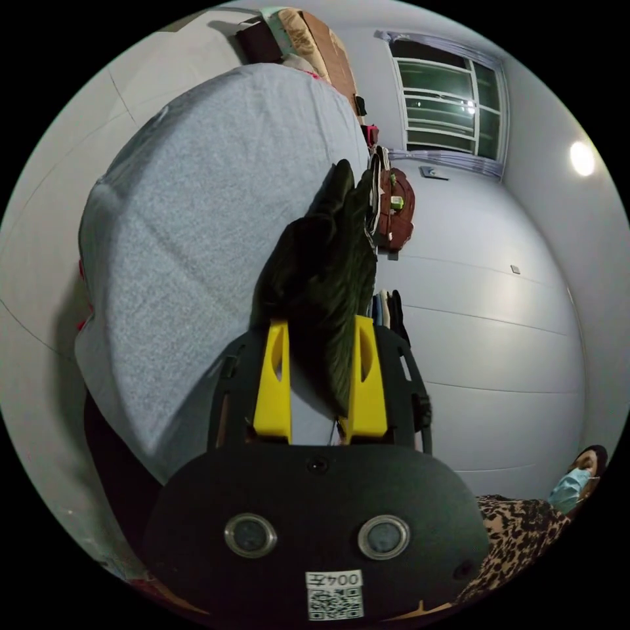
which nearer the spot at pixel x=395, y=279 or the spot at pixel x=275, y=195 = spot at pixel x=275, y=195
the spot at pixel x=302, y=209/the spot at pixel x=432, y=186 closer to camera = spot at pixel x=302, y=209
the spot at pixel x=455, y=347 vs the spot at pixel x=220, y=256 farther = spot at pixel x=455, y=347
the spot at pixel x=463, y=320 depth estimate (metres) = 1.31
